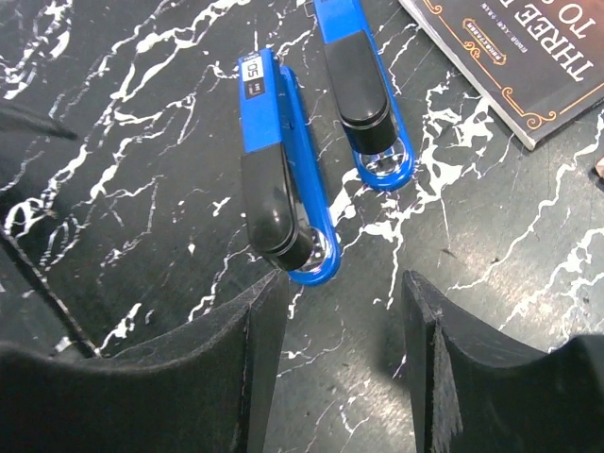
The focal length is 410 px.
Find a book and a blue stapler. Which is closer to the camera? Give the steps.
Book: pixel (545, 54), depth: about 24.3 cm
Blue stapler: pixel (289, 222), depth: about 20.1 cm
Depths: 20.1 < 24.3
Answer: blue stapler
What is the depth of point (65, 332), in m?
0.288
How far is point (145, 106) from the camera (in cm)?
31.3
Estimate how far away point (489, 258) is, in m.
0.235
